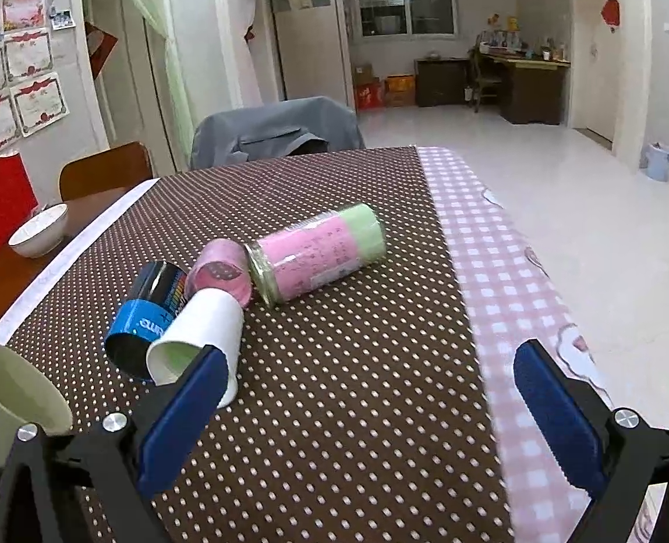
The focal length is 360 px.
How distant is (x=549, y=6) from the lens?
8.696ft

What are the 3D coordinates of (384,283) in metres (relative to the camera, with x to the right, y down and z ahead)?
(0.053, 0.013, 0.380)

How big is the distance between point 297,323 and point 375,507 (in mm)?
196

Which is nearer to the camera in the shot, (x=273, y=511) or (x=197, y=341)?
(x=273, y=511)

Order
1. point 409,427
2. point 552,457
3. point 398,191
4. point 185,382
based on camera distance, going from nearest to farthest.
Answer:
point 185,382 → point 552,457 → point 409,427 → point 398,191

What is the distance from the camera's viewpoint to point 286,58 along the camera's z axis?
3.331m

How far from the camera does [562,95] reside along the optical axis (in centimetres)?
303.2

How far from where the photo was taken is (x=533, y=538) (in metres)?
0.139

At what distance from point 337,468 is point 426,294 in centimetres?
19.9

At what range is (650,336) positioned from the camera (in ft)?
3.297

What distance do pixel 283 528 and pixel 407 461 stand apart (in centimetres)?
9.2

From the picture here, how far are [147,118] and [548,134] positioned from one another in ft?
12.295

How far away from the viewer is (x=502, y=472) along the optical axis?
0.184m

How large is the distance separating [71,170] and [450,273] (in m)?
1.265

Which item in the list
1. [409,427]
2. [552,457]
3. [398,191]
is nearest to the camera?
[552,457]

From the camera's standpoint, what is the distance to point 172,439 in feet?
0.258

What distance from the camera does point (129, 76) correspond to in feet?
6.051

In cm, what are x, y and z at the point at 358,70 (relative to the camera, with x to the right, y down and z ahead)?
(25.6, -251.9, 399.9)

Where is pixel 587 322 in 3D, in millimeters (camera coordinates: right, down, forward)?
(998, 222, 1167)

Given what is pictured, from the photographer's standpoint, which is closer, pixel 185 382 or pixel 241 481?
pixel 185 382

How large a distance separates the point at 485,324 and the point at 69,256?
694 mm

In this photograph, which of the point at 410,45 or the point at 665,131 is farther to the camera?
the point at 410,45

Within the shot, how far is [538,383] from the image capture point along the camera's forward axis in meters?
0.090
